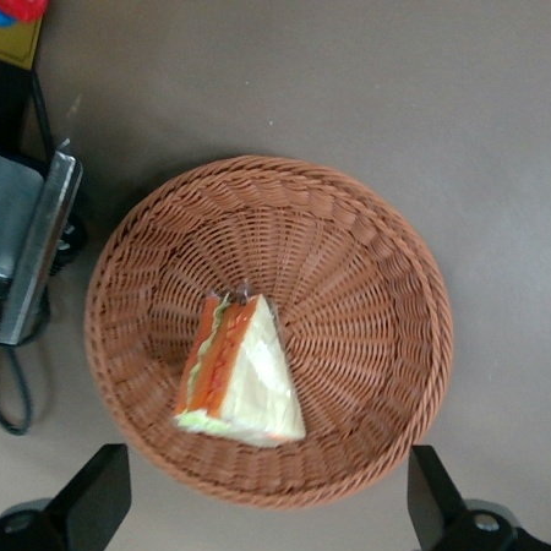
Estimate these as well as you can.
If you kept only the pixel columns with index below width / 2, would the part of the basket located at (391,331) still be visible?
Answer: No
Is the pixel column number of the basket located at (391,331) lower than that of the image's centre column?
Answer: No
